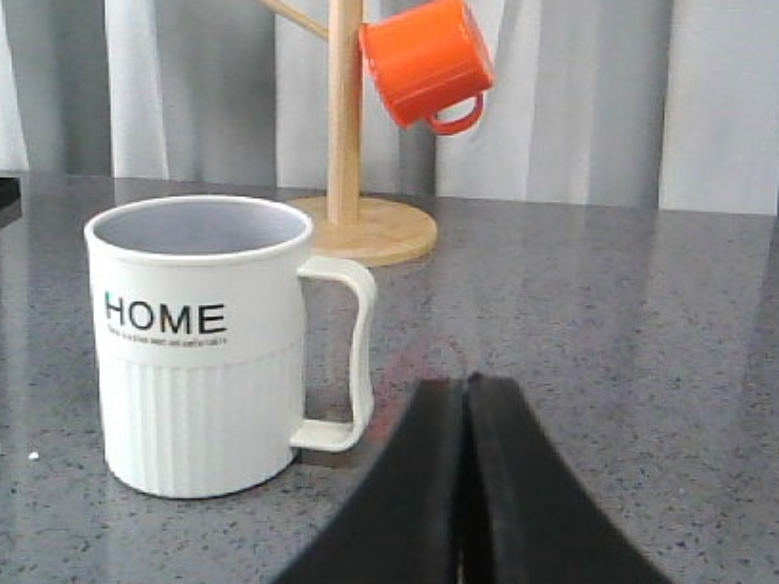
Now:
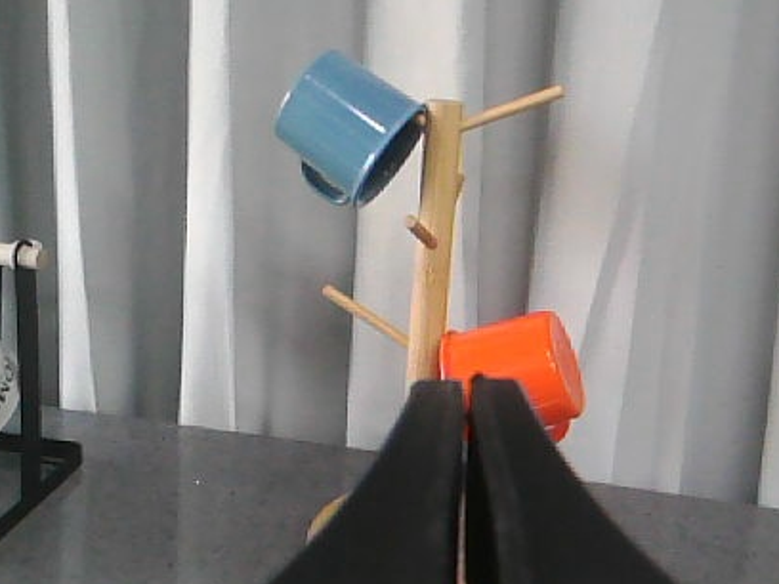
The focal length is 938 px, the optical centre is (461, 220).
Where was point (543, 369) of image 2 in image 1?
[457, 42]
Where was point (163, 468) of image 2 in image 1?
[101, 198]
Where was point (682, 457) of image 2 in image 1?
[590, 166]
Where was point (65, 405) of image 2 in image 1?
[0, 166]
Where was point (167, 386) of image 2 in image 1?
[98, 146]
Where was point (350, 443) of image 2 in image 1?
[282, 184]
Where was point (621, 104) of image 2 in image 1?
out of view
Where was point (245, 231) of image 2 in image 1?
out of view
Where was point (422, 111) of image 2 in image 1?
out of view
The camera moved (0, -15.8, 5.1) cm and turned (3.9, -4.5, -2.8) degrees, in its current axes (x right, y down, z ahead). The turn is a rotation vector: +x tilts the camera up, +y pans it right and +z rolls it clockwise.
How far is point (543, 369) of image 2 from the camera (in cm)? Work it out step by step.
Match in image 1: (457, 42)
Lens distortion: small
Corrected for the turn = (457, 42) rotated by (-3.9, 4.5, 2.8) degrees = (538, 109)
Shift in y = 109 - 369 = -260 px
Pixels from centre = 109 - 220 = -111 px
Depth = (focal length * move down - pixels from centre * move ahead) / shift = (938 * (-15.8) - (-111) * 5.1) / (-260) = (-14820.4 - (-566.1)) / (-260) = -14254.3 / (-260) = 54.8 cm
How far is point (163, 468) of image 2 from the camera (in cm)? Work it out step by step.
Match in image 1: (101, 198)
Lens distortion: small
Corrected for the turn = (101, 198) rotated by (-3.9, 4.5, 2.8) degrees = (183, 246)
Shift in y = 246 - 468 = -222 px
Pixels from centre = 246 - 220 = 26 px
Depth = (focal length * move down - pixels from centre * move ahead) / shift = (938 * (-15.8) - 26 * 5.1) / (-222) = (-14820.4 - 132.6) / (-222) = -14953 / (-222) = 67.4 cm
